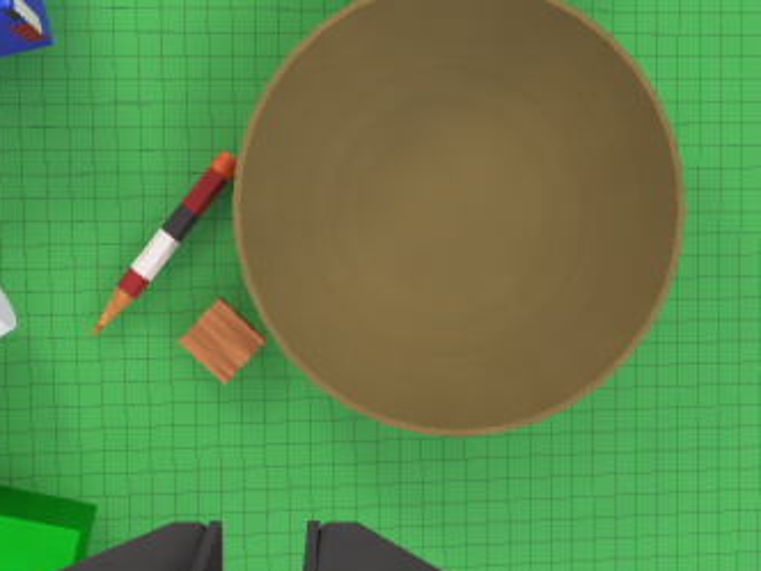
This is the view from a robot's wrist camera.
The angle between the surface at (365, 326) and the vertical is 55 deg.
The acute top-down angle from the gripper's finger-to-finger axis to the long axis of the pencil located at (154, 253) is 52 deg.
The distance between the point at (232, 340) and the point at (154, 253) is 2 in.
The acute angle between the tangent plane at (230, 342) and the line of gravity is 90 deg.
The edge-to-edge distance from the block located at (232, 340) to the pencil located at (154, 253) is 1 in.
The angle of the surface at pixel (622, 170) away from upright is 43 deg.
